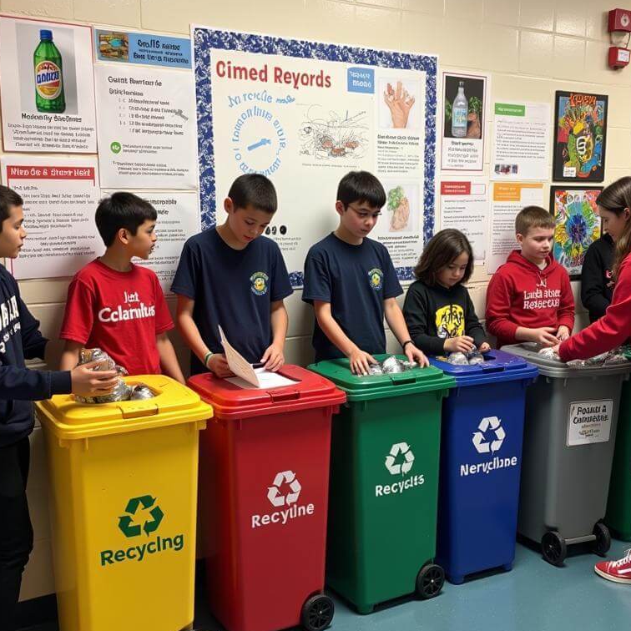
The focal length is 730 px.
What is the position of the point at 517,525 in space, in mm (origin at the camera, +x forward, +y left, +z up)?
(3326, -933, -971)

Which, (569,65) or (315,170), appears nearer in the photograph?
(315,170)

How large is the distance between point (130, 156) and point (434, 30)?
5.17 feet

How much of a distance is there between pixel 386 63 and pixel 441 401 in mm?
1544

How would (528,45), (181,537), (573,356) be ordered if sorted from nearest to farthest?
(181,537) < (573,356) < (528,45)

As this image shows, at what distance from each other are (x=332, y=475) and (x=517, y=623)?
0.89 metres

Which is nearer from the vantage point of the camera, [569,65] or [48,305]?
[48,305]

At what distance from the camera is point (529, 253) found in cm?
363

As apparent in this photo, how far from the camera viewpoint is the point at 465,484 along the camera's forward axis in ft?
9.80

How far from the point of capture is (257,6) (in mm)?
2986

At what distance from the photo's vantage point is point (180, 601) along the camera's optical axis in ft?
7.96

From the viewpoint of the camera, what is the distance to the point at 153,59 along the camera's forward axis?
9.21 feet

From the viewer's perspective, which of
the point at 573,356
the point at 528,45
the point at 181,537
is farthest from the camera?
the point at 528,45

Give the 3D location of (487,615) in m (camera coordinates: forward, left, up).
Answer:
(2.78, -0.67, -1.16)

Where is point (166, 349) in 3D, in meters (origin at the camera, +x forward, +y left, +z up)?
(2.80, 0.57, -0.13)

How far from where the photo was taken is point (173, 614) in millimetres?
2418

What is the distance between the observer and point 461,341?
10.2 feet

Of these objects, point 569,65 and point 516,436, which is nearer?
point 516,436

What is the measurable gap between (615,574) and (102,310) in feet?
7.71

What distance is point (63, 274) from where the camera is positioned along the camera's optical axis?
8.93 feet

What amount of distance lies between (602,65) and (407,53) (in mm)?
1307

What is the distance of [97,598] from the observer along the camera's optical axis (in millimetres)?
2278

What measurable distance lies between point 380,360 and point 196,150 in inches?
44.2
